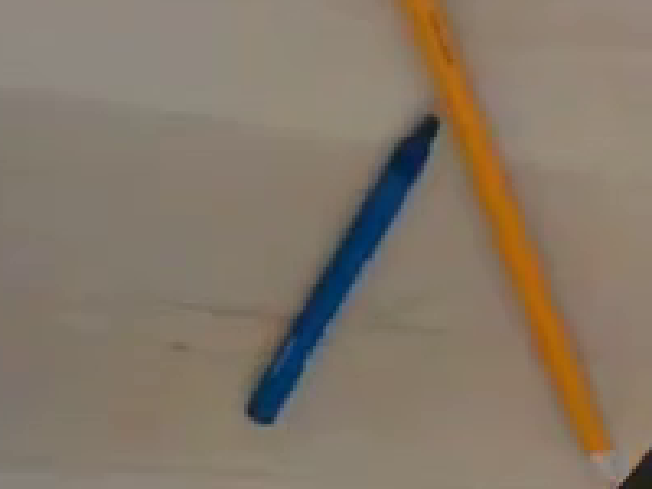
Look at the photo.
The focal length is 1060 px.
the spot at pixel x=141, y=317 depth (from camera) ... 27.7 centimeters
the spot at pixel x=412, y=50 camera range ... 25.2 centimeters
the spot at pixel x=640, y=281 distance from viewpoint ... 27.0 centimeters
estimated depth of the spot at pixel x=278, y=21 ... 25.2 centimeters
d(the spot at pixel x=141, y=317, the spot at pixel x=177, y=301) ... 1.0 centimeters
